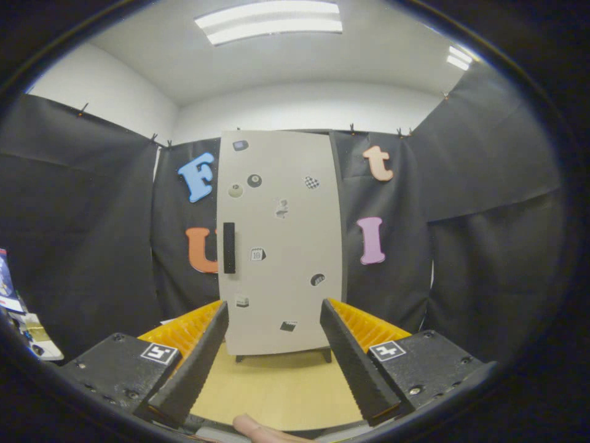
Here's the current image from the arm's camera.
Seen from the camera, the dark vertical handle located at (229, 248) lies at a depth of 46 cm.
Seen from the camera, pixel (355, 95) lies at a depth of 171 cm.
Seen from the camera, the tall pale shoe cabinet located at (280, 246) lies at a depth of 51 cm.
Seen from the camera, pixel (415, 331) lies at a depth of 100 cm.
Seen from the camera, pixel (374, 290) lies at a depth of 109 cm.
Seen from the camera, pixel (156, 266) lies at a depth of 109 cm.
